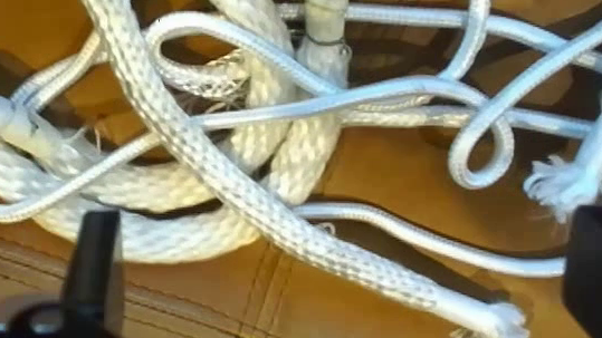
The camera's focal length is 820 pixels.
Distance of pixel (247,41) from camera < 34 cm?
a: No
b: Yes
Answer: b
How far into the scene is pixel (303,32), counting from the camera?
a: 28.3 cm
b: 40.5 cm
Answer: a
At what distance from the camera does pixel (451,167) appear?
a: 29.7 cm
b: 45.3 cm
Answer: a
I'm wondering how far pixel (220,9) is from pixel (565,63).
a: 11.5 cm
b: 7.4 cm
Answer: a
How far off is pixel (220,9) from whoever took this picture?
a: 27.5 cm
b: 60.1 cm
Answer: a
For this image, is pixel (86,61) less than 10 cm away from the camera?
a: No
b: Yes
Answer: a
Pixel (427,131) is how far from the camera?
a: 30.1 cm
b: 20.6 cm
c: 9.6 cm
d: 14.1 cm
Answer: a
